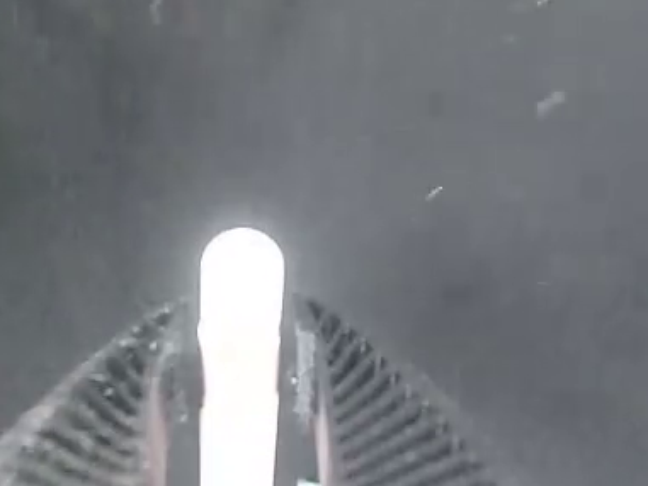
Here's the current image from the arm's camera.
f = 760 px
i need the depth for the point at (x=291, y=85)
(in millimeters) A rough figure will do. 201 millimeters from the camera.
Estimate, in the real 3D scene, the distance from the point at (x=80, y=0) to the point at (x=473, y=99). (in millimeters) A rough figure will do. 105 millimeters or so.
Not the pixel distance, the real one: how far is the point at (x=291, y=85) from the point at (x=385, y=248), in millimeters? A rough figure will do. Best guess: 51 millimeters.
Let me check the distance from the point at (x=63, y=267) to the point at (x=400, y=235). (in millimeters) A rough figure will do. About 88 millimeters, straight-line.
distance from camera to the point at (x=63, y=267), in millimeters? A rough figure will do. The point at (x=63, y=267) sits about 195 millimeters away.
